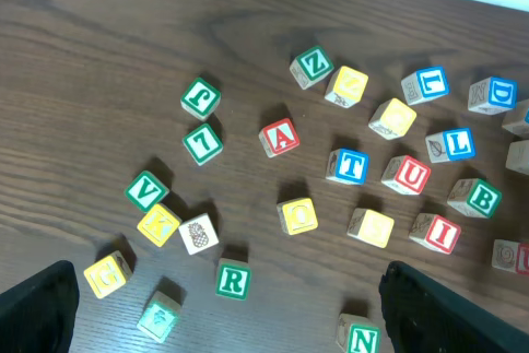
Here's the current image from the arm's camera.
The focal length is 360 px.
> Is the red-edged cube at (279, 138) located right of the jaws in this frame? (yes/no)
yes
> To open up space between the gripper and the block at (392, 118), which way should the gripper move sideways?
left
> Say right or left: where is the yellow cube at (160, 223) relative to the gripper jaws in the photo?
left
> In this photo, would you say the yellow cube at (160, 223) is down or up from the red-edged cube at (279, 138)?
down
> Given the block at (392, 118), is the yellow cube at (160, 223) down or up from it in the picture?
down
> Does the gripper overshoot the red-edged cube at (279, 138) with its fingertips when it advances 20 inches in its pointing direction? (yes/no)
yes
